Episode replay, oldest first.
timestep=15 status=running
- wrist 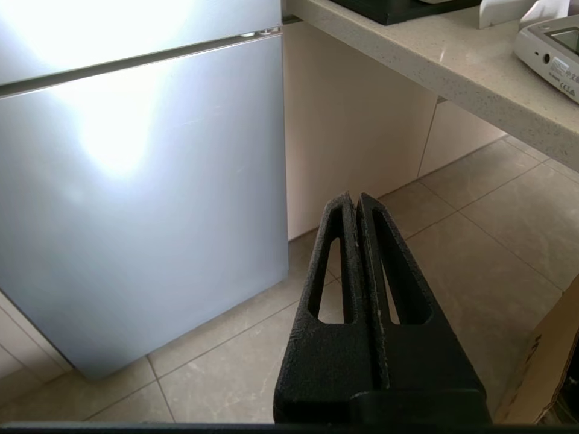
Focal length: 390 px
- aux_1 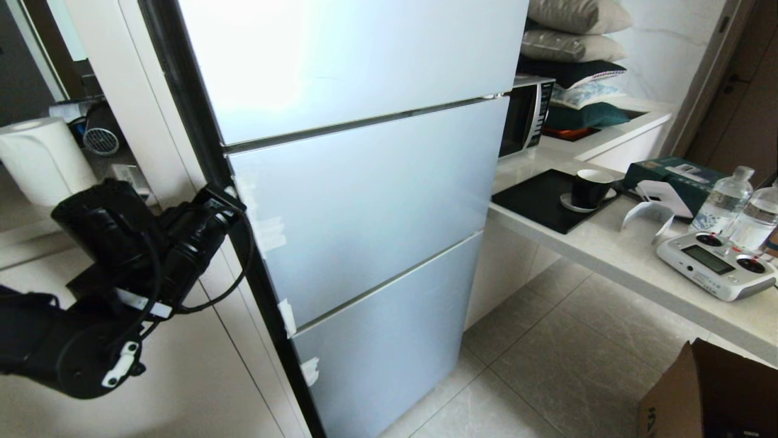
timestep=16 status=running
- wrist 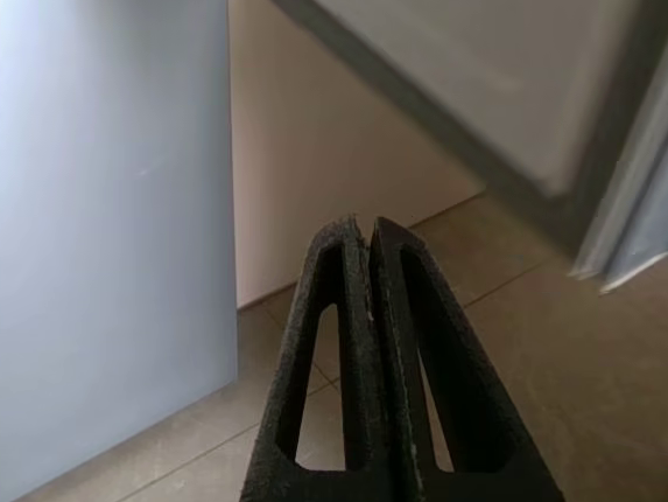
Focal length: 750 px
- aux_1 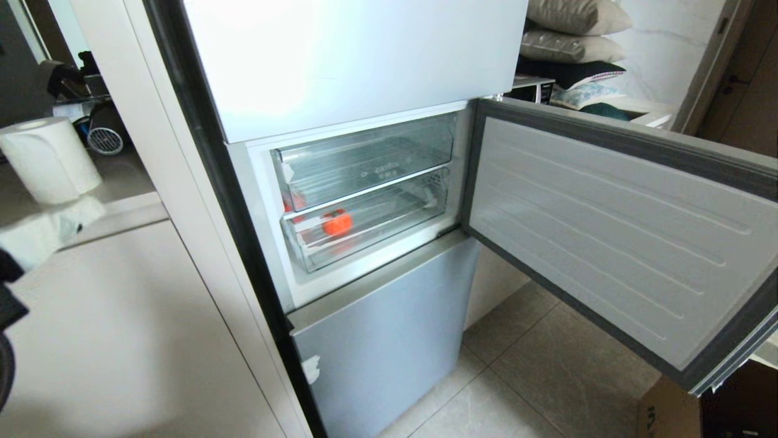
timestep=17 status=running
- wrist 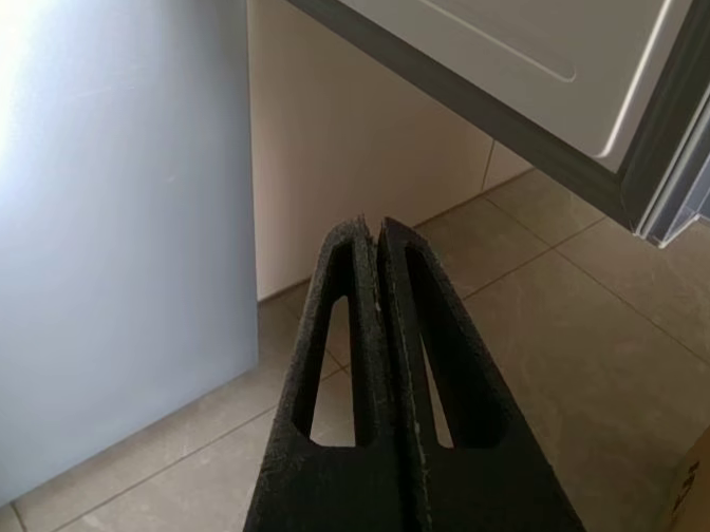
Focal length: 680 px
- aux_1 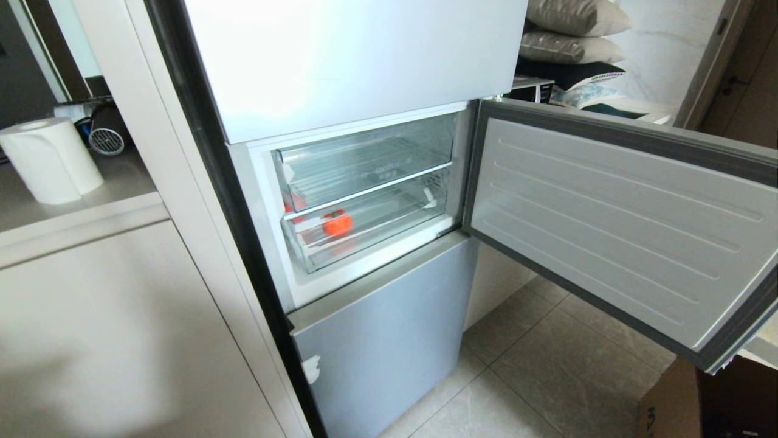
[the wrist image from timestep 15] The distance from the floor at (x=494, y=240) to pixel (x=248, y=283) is 87.0 cm.
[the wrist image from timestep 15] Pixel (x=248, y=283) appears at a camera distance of 113.8 cm.
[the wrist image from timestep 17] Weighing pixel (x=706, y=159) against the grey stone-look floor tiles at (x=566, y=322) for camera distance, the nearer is pixel (x=706, y=159).
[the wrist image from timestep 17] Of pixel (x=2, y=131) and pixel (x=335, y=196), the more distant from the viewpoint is pixel (x=335, y=196).
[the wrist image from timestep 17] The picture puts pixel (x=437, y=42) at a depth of 47.5 cm.
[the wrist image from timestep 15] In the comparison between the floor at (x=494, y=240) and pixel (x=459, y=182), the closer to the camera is the floor at (x=494, y=240).
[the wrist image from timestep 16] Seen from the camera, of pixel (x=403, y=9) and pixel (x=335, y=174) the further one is pixel (x=335, y=174).
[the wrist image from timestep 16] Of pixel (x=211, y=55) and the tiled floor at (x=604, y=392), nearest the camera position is pixel (x=211, y=55).
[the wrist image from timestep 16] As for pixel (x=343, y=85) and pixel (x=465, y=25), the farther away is pixel (x=343, y=85).
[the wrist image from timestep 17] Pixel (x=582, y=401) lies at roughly 125.6 cm from the camera.
